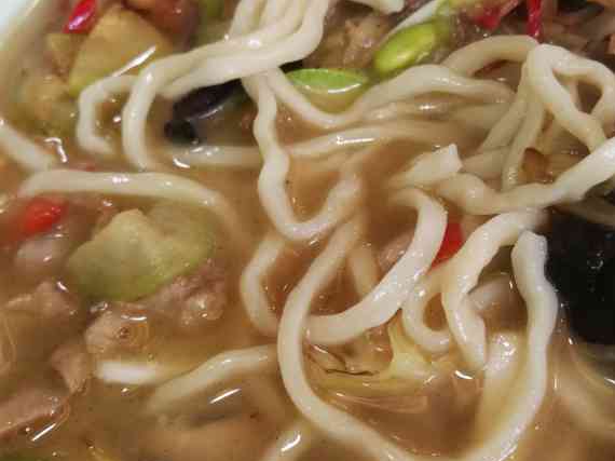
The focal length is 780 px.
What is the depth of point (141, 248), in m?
0.16
